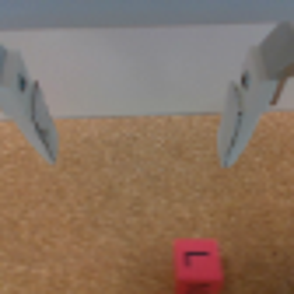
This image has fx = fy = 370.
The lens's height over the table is thirty-two centimetres.
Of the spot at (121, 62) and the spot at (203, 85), the spot at (203, 85) is lower.
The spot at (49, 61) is seven centimetres above the table.
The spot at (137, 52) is eight centimetres above the table.
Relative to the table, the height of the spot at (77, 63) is seven centimetres.
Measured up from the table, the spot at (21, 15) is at six centimetres.
